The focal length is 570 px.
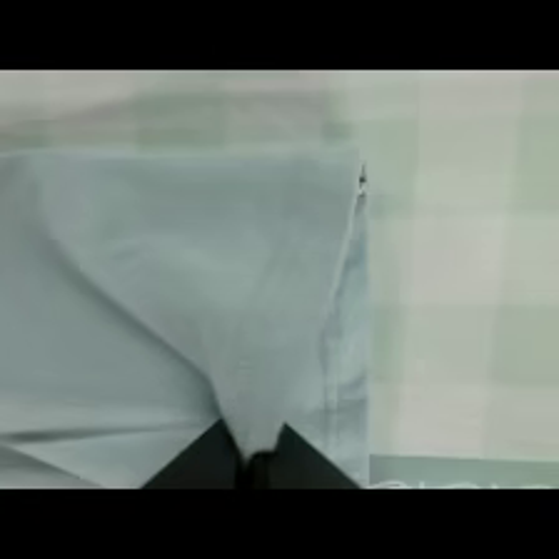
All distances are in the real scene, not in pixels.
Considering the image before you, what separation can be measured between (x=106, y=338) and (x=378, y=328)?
0.136 meters

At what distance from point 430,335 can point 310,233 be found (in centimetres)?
7.7

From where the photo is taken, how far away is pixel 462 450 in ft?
0.955

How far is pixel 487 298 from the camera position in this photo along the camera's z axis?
0.271 meters

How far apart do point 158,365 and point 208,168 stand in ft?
0.334

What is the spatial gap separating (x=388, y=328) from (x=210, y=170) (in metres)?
0.114

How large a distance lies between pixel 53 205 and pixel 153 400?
109 mm

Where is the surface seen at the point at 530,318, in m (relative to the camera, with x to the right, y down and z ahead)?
(0.136, 0.003, 0.271)

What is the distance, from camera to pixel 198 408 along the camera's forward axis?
0.297m

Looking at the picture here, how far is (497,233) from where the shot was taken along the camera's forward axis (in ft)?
0.856

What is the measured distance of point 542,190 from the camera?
25.4 centimetres

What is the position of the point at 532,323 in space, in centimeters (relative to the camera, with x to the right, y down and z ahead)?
(13.8, 0.5, 27.2)

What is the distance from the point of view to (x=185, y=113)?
0.258 metres

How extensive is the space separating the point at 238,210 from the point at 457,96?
107 mm

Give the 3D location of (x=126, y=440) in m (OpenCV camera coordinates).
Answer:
(-0.063, 0.069, 0.308)

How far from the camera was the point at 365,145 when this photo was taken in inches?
10.01

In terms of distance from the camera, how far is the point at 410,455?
0.966 ft

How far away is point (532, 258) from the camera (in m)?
0.263
